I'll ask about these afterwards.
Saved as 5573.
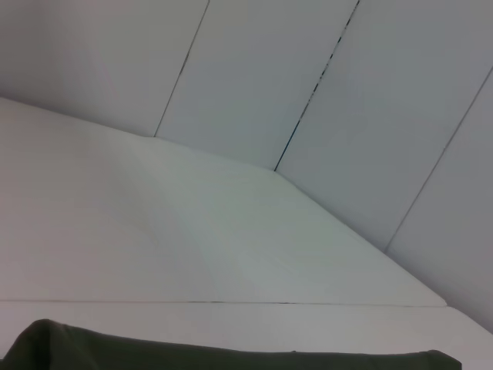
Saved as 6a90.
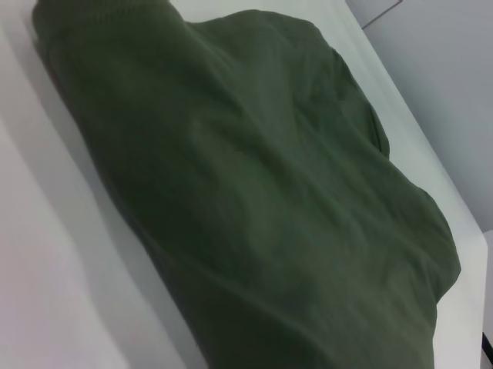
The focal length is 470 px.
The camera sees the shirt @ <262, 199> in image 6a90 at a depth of 8.5 inches.
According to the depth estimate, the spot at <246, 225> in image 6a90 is 7.8 inches from the camera.
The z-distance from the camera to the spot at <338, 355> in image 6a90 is 8.0 inches.
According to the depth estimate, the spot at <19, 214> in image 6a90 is 6.6 inches from the camera.
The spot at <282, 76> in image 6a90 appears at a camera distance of 11.9 inches.
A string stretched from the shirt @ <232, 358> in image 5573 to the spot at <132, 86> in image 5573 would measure 27.3 inches.
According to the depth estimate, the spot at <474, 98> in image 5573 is 38.5 inches from the camera.
